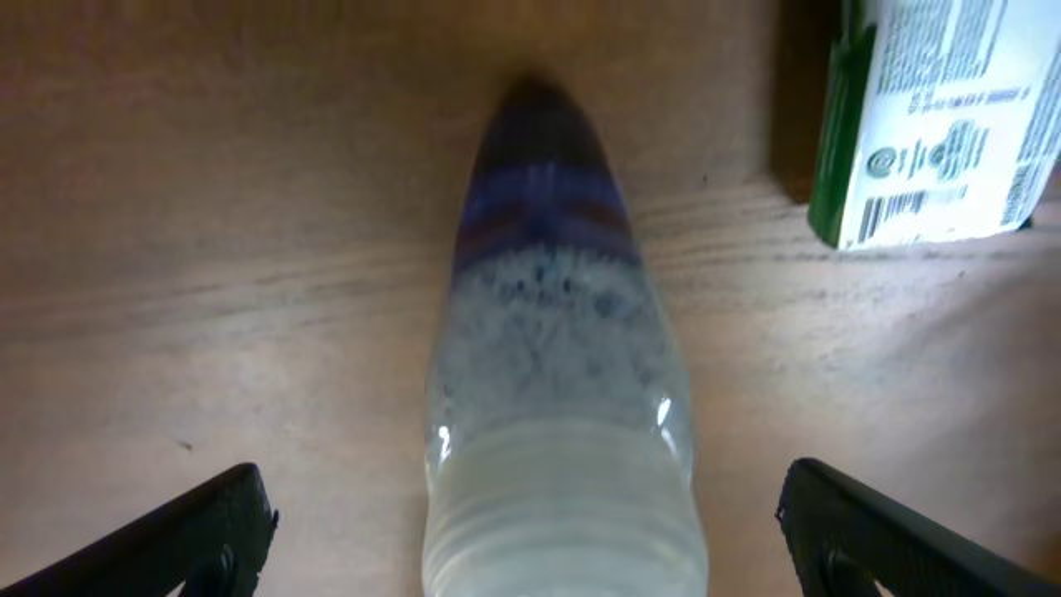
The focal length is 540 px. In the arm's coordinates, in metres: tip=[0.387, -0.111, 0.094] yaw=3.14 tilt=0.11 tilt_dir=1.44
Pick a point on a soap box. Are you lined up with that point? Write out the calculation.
Soap box: at (937, 115)
Where the gripper would land: (534, 235)
Gap right in the picture ~ 0.101 m
Gap up in the picture ~ 0.048 m
Picture right, in the arm's axes = (cos(yaw), sin(yaw)) = (cos(3.14), sin(3.14)) = (-1.000, 0.002)
Picture up, in the arm's axes = (-sin(yaw), cos(yaw)) = (-0.002, -1.000)
Move = gap right * picture right + gap up * picture up = 0.101 * (-1.000, 0.002) + 0.048 * (-0.002, -1.000) = (-0.101, -0.048) m
New position = tip + move = (0.387, -0.111) + (-0.101, -0.048) = (0.286, -0.159) m
Distance to move = sqrt((-0.101)**2 + (-0.048)**2) = 0.112 m
Lined up (within 0.02 m)? 0.112 >= 0.02, so no
